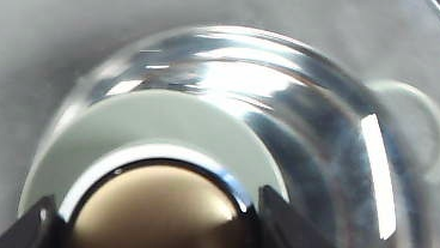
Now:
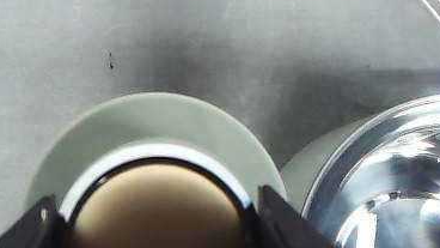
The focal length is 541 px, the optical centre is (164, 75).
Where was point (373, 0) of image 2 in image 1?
out of view
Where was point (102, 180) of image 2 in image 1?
moved
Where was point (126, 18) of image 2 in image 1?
out of view
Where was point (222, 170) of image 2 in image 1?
moved
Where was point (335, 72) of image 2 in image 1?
[99, 50]
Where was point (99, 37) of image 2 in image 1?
out of view
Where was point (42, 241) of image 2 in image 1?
on the gripper
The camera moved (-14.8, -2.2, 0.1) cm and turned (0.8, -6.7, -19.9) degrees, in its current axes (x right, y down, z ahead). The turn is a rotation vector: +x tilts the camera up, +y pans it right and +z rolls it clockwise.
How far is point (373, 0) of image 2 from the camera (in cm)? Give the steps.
Match in image 1: out of view, so can't triangulate
Estimated depth ≈ 51.7 cm
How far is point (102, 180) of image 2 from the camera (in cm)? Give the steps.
Match in image 1: it moved, so can't triangulate
Estimated depth ≈ 11.5 cm
